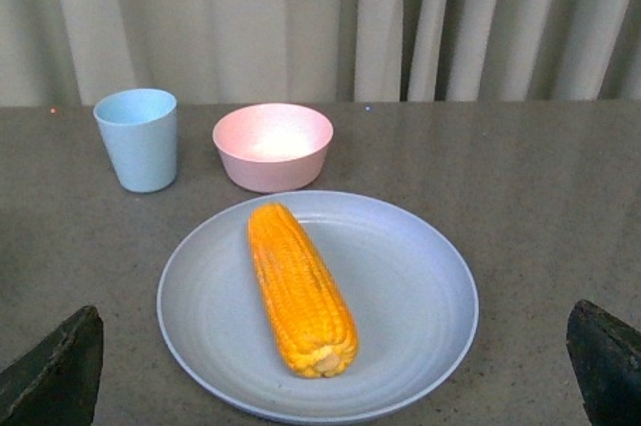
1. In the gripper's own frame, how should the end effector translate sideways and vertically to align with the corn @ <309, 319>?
1cm right, 17cm down.
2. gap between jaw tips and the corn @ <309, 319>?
About 26cm.
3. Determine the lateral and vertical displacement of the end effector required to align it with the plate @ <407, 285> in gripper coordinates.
8cm right, 21cm down.
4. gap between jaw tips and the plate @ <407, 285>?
About 35cm.
